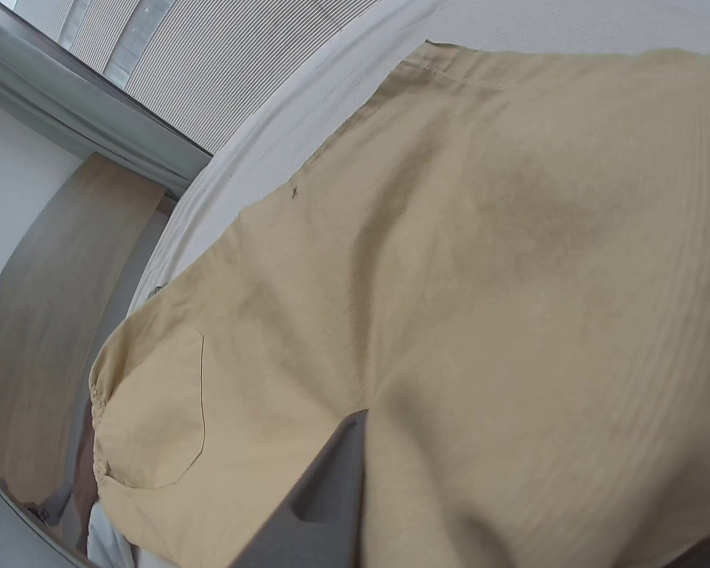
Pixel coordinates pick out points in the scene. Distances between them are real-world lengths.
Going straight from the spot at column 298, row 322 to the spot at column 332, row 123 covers 18.2 cm.
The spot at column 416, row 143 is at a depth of 13.9 cm.
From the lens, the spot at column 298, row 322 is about 14.5 cm away.
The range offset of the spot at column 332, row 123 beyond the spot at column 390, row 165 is 8.4 cm.
